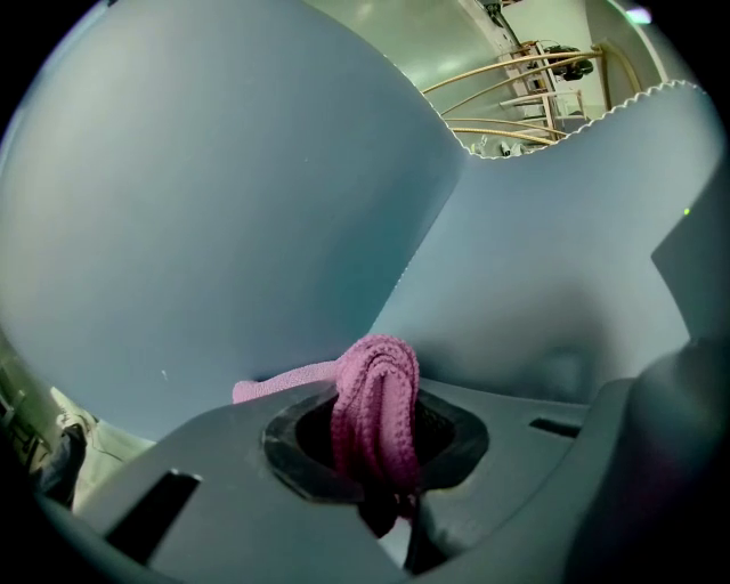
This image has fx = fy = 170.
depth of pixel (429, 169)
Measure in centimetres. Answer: about 11.6cm
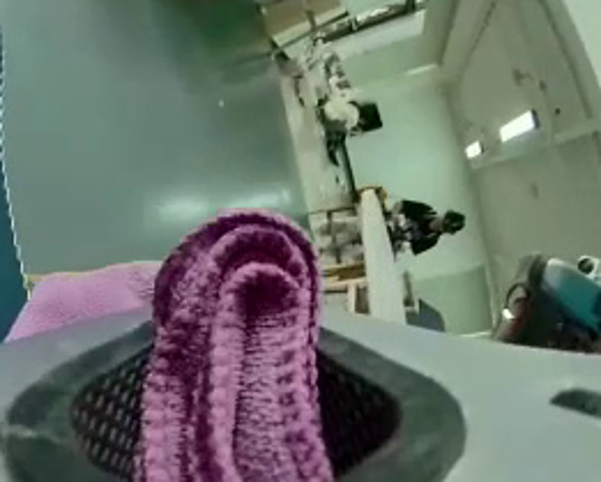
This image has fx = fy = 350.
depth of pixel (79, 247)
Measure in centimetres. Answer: about 73.6cm
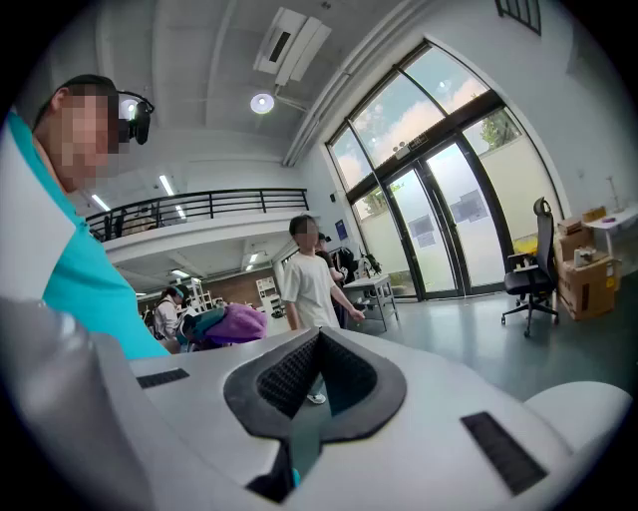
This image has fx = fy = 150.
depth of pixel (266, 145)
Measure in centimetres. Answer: about 387.8cm
